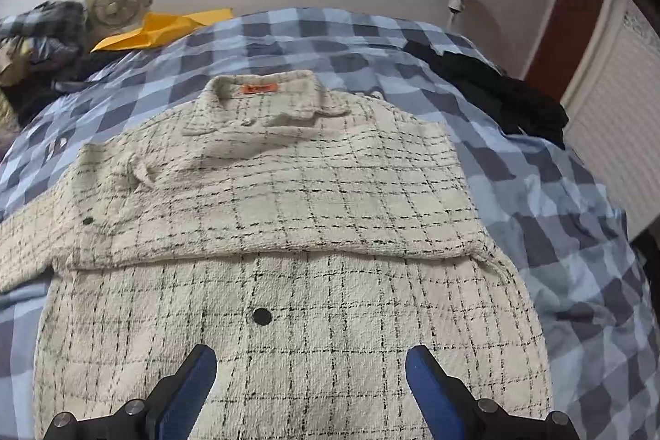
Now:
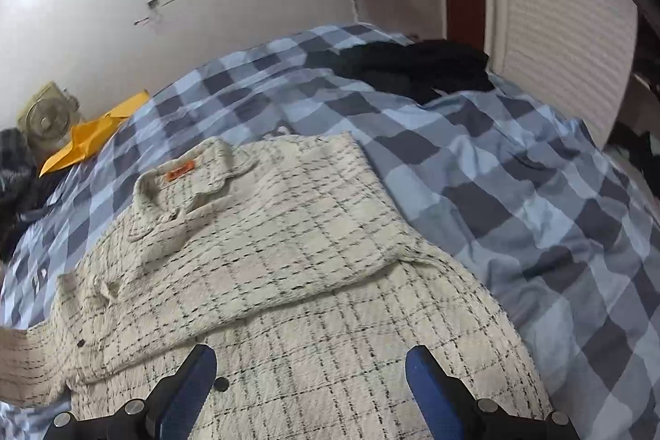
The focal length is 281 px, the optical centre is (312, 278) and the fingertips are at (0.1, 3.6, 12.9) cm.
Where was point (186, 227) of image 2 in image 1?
[265, 138]
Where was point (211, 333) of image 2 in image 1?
[266, 256]
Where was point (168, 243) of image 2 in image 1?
[239, 146]
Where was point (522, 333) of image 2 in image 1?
[549, 362]
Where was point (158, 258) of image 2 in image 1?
[221, 158]
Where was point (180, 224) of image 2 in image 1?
[259, 133]
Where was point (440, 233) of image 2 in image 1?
[505, 248]
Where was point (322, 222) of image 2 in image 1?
[409, 192]
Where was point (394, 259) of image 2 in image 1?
[469, 253]
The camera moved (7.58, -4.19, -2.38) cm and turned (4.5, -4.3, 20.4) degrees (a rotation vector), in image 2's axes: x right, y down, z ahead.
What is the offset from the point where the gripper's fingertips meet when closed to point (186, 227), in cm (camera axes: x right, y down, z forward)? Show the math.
Match in image 1: (265, 138)
Lens distortion: noticeable, but triangulation still works here
With the camera's turn undone = (265, 138) rotated by (-4.5, 4.3, -20.4) degrees = (247, 186)
Disparity in x = 247 - 186 = 61 px
Pixels from centre = 247 - 312 = -65 px
Depth = (focal length * move right - pixels from centre * move ahead) / disparity = (281 * 7.58 - (-65) * (-2.38)) / 61 = (2129.98 - 154.7) / 61 = 1975.28 / 61 = 32.4 cm
Right of the camera ~ -15.9 cm
Down from the camera ~ -6.5 cm
Offset = (right, down, depth) - fingertips = (-15.9, -6.5, 32.4) - (0.1, 3.6, 12.9) = (-16.0, -10.1, 19.5) cm
If I closed now, would that point be between the fingertips? no
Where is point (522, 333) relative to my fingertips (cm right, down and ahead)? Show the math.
Match in image 1: (549, 362)
Lens distortion: too large to triangulate
Depth by eye ~ 19.9 cm
Right of the camera ~ 19.0 cm
Down from the camera ~ 5.0 cm
Offset = (right, down, depth) - fingertips = (19.0, 5.0, 19.9) - (0.1, 3.6, 12.9) = (18.9, 1.4, 7.0) cm
If I closed now, would that point be between the fingertips? no
